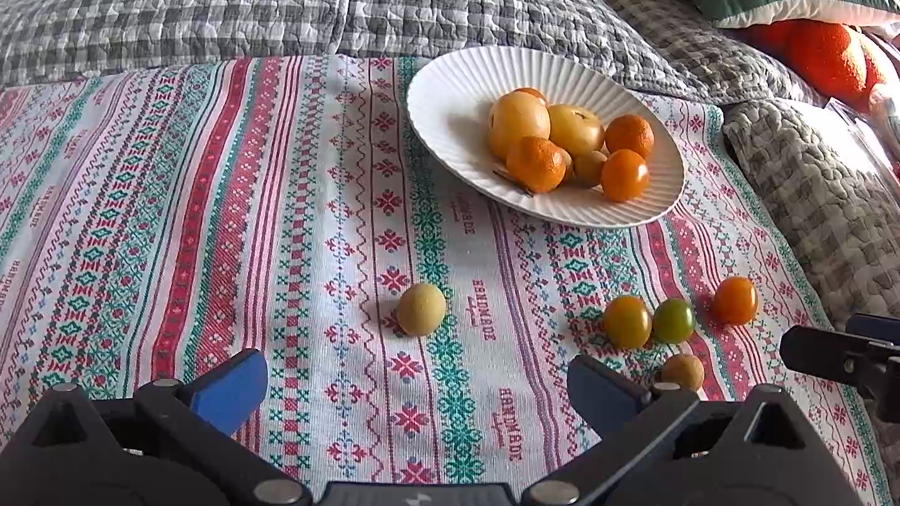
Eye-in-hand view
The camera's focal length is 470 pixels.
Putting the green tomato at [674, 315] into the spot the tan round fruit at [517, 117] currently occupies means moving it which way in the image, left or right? left
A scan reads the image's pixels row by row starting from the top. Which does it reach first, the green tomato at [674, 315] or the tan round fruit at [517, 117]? the tan round fruit
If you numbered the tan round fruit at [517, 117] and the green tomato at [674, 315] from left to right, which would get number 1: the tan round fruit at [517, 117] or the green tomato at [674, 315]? the tan round fruit
